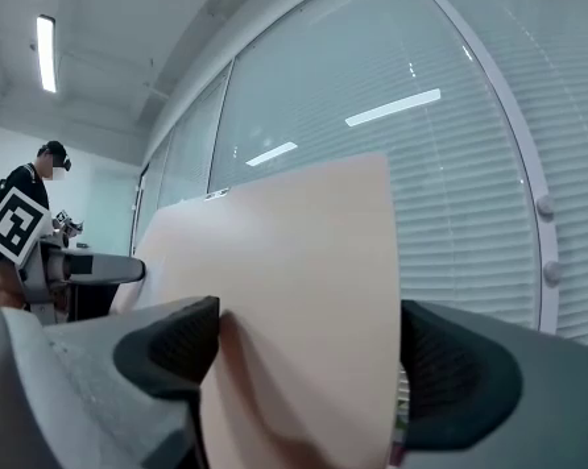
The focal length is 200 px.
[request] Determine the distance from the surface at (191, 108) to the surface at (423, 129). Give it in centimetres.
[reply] It comes to 183.0 centimetres.
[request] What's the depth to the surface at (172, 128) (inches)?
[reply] I'd say 70.6 inches.
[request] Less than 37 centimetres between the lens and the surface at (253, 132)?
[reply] No.
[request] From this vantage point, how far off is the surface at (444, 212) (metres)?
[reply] About 0.305 metres from the camera.
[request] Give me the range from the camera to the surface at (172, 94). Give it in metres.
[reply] It's roughly 2.393 metres from the lens.
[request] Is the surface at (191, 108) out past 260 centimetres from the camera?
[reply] No.
